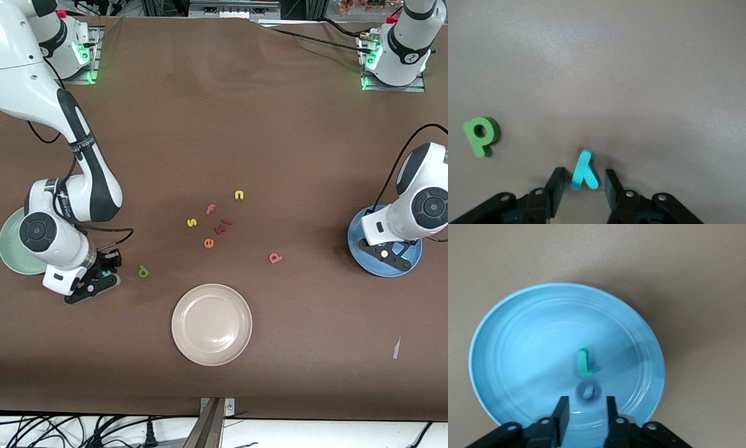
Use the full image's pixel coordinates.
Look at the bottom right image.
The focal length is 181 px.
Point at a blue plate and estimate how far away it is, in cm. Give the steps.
Location: (508, 341)
Opposite edges: (475, 330), (660, 397)
Apparent span = √((660 − 475)² + (397 − 330)²) = 197 px
Actual span ≈ 19.0 cm
Distance = focal length × actual span / apparent span = 181 × 19.0 / 197 = 17.5 cm
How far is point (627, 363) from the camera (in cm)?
19.7
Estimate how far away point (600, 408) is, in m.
0.216
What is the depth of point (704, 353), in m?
0.201
